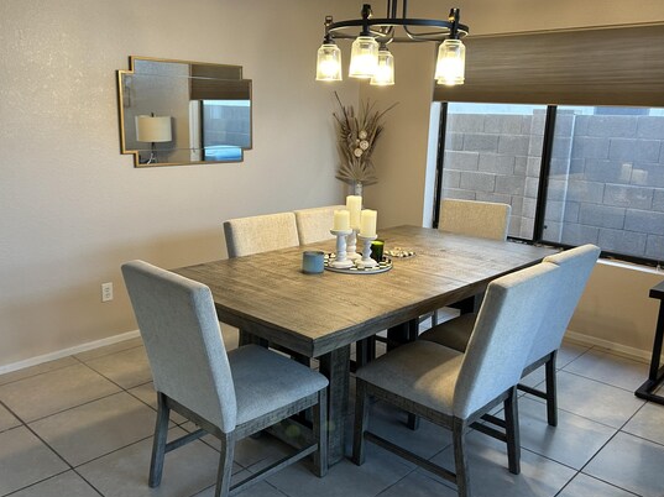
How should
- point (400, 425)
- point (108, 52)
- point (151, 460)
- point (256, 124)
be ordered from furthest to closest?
point (256, 124) → point (108, 52) → point (400, 425) → point (151, 460)

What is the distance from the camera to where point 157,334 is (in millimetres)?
2121

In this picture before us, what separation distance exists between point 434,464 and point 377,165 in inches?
119

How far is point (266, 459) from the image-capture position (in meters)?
2.59

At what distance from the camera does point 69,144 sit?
338 cm

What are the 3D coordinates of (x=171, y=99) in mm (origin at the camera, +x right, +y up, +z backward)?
(-1017, 943, -3752)

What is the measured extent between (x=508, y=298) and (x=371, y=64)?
43.5 inches

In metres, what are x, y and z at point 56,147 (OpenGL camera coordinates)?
(-1.55, 0.57, -3.34)

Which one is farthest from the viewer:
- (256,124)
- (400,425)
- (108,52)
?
(256,124)

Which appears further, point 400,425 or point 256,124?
point 256,124

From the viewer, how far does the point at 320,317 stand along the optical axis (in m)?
2.16

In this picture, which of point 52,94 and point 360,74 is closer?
point 360,74

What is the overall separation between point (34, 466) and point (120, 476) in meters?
0.39

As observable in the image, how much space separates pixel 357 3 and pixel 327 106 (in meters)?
0.90

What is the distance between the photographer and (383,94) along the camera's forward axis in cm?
490

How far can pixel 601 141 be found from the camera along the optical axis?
3.97 metres

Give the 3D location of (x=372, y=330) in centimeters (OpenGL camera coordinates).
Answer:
(15, -30, -219)

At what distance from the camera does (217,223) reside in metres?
4.21

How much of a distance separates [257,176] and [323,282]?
1.98m

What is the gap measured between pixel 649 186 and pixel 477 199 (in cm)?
124

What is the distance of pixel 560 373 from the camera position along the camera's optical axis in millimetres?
3554

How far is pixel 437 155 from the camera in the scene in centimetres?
480

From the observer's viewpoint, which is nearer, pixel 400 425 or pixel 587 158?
pixel 400 425
